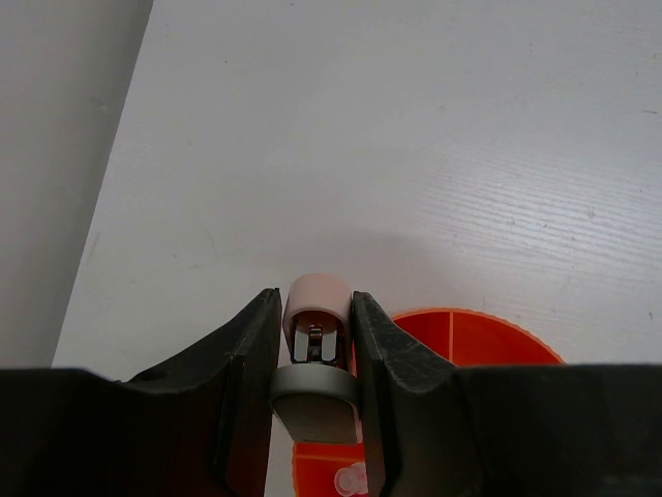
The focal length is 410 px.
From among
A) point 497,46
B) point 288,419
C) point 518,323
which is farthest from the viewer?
point 497,46

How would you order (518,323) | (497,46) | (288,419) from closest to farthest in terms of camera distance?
(288,419), (518,323), (497,46)

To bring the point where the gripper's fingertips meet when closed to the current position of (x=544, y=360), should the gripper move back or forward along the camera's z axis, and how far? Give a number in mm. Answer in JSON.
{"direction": "forward", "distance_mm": 45}

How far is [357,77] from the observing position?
312 millimetres

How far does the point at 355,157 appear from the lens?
1.000 feet

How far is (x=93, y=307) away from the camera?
0.309m

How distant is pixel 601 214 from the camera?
286 millimetres

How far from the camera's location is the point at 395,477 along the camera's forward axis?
0.207 ft

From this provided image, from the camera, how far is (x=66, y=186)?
12.65 inches

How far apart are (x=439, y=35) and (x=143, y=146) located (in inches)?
9.75

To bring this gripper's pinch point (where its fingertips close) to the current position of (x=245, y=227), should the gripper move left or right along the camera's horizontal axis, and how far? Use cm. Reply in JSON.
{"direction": "left", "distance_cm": 6.1}

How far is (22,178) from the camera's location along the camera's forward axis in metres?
0.284

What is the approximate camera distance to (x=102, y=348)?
0.996 feet

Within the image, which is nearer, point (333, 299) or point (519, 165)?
point (333, 299)

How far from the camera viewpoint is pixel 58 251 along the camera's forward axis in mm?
323

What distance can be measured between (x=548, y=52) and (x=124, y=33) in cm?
34.4

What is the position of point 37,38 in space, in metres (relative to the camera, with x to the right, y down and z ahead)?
(-0.203, -0.148, 0.275)

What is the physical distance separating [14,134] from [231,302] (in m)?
0.186

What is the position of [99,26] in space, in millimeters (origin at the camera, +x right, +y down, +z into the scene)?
(-188, -182, 321)

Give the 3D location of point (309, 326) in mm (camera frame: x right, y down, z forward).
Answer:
(-8, 23, 129)

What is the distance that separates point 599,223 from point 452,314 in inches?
6.61

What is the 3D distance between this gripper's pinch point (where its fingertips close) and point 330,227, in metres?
0.155

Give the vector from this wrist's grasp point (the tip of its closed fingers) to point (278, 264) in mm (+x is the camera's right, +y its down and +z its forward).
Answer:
(-35, -9, 151)

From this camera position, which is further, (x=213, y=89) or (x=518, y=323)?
(x=213, y=89)

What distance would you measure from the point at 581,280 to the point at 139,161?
1.126ft

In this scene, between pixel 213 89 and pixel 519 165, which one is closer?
pixel 519 165

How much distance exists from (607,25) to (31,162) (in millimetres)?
437
